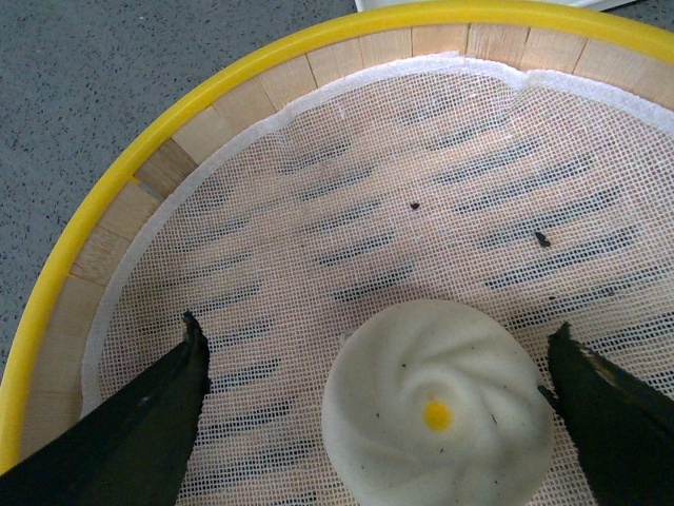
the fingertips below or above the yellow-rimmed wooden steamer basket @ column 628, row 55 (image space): Below.
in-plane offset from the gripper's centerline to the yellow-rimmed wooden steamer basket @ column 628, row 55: 0.07 m to the right and 0.06 m up.
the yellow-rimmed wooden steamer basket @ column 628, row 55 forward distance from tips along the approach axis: 0.05 m.
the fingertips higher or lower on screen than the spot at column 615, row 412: Higher.
